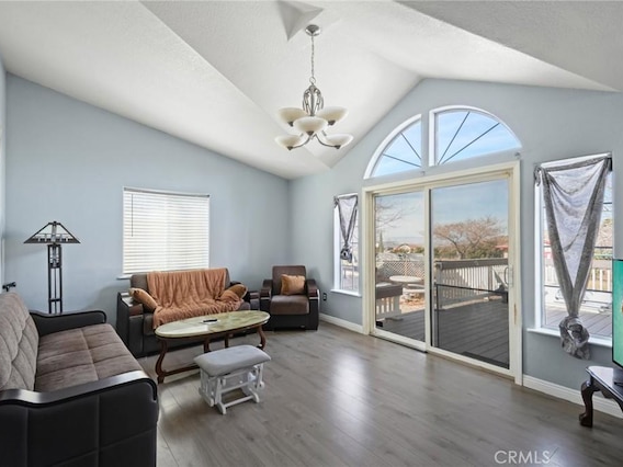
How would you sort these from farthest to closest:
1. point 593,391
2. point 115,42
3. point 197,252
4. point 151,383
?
point 197,252 → point 115,42 → point 593,391 → point 151,383

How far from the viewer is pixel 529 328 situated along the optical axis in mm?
2945

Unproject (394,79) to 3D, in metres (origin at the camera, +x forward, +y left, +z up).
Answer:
(3.60, -0.95, 1.78)

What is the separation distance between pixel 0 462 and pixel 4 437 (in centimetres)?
10

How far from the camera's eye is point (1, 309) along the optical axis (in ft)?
6.68

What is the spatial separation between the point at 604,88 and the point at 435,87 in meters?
1.58

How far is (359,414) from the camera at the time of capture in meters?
2.44

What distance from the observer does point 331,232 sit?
518 centimetres

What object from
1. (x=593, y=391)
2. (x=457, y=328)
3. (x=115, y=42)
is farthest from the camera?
(x=457, y=328)

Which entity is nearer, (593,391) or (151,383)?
(151,383)

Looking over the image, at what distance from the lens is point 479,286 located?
343cm

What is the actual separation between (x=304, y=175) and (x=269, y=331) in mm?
2805

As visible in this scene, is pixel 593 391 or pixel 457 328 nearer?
pixel 593 391

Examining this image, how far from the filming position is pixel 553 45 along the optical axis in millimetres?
2044

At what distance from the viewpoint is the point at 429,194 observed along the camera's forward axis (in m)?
3.84

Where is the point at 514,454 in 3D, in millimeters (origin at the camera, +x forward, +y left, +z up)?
(2011, -1299, -1415)

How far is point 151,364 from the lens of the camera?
346 cm

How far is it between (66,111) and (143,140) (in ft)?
3.09

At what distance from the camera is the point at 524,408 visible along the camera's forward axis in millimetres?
2553

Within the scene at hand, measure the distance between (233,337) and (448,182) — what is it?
3.46 metres

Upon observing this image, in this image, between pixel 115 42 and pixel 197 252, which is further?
pixel 197 252

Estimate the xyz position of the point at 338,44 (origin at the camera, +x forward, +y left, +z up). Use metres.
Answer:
(2.89, -0.25, 1.76)

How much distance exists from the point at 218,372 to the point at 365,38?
3.10m
